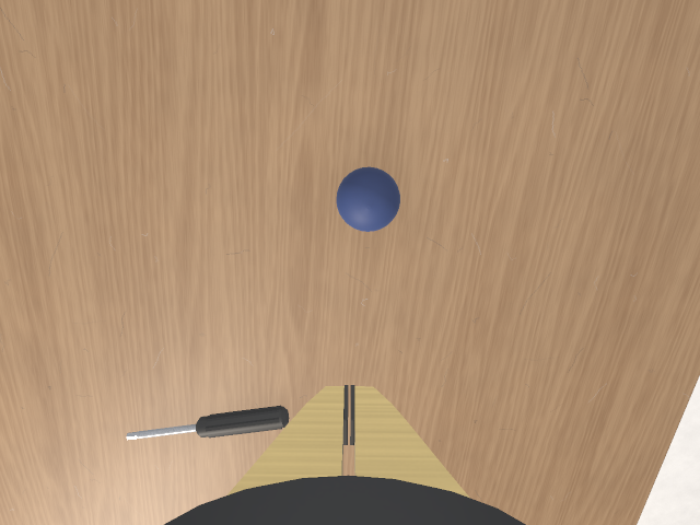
### Measured from the camera, is the screwdriver near <226, 423> farther than the ball near <368, 199>?
yes

### Does pixel <440, 251> sit beyond the 500 mm mark from the camera?
no

### Find which of pixel <617, 49> and pixel <244, 284> lies farther from the camera. Reply in plain English.
That's pixel <244, 284>.

### Let me know the depth of pixel <641, 108>. [millimeters] Reply in plain English.
The depth is 304 mm.

### Give the depth of pixel <149, 300> relative to the camera. [millimeters] Reply in plain English.
It's 362 mm away.

### How far into the scene is pixel <663, 186>, counting from the camera? [millimeters] Reply in plain English.
Maybe 322 mm.

### Pixel <518, 276> is how far from the camera? [millimeters] Reply in plain English.
About 349 mm from the camera.

